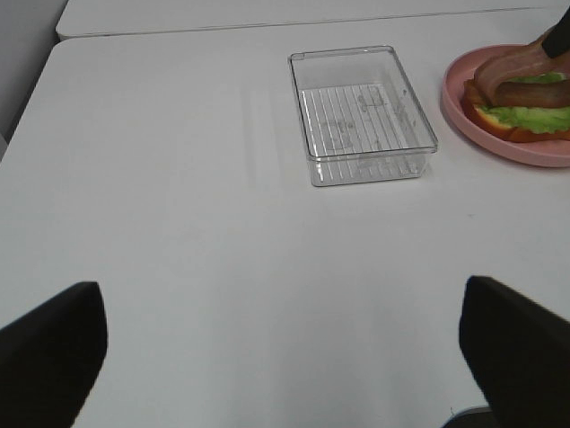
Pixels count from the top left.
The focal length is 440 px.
Say how much deeper the surface at (437, 172) sits than the surface at (530, 260). Reply in plain English.
The surface at (437, 172) sits 71 mm further back.
What depth does the camera see the surface at (234, 21) at? Reply in plain English.
It's about 694 mm away.
Need depth of the surface at (436, 175) from the camera. Reply in plain English.
Close to 487 mm.
Distance from camera to the surface at (347, 300): does it exceed 600 mm? Return a boolean.
false
Say the depth of the surface at (94, 87). Reply in plain English.
590 mm or so.
Please compute the straight-line distance between the surface at (530, 260) and the surface at (94, 87). Reply in plain English.
Best guess: 554 mm.
In this image, is the surface at (419, 263) over 800 mm away from the camera? Return a boolean.
false
